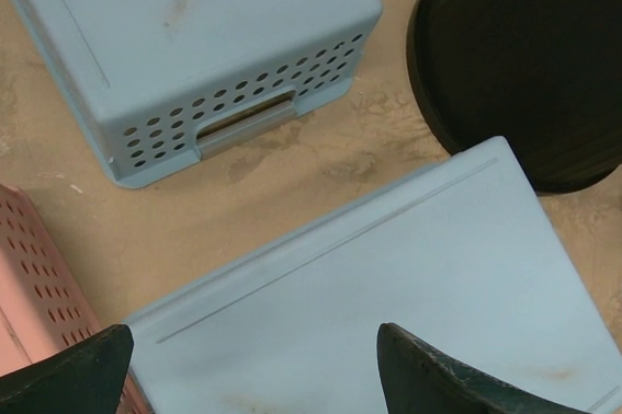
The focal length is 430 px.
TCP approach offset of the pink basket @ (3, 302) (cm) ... 4.0
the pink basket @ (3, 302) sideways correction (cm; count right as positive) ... -12.1
